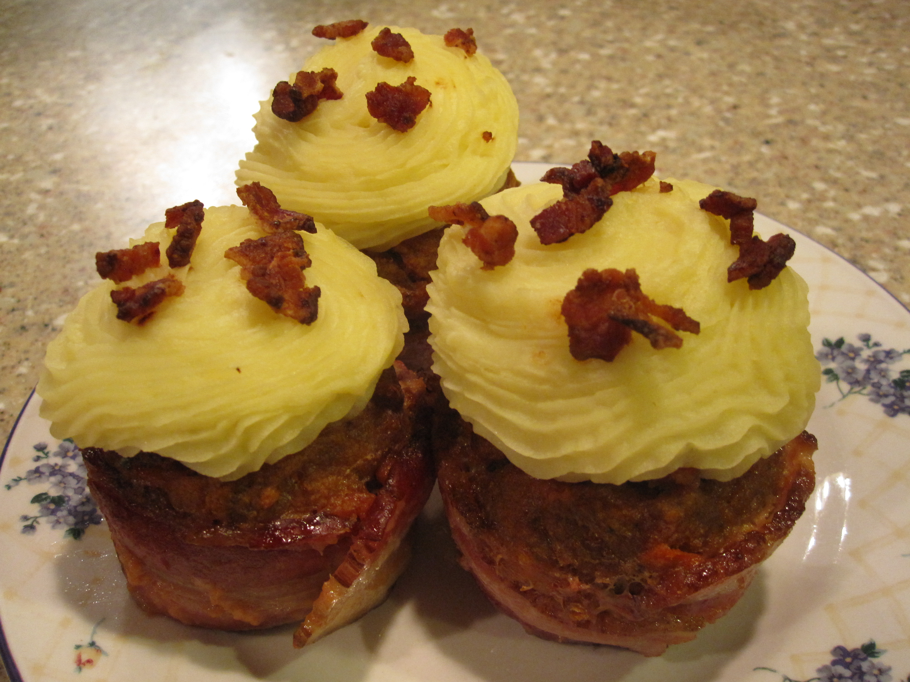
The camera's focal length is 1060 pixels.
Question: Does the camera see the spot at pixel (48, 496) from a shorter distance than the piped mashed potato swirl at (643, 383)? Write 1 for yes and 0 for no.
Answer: 0

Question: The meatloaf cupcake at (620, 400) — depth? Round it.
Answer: ~7 in

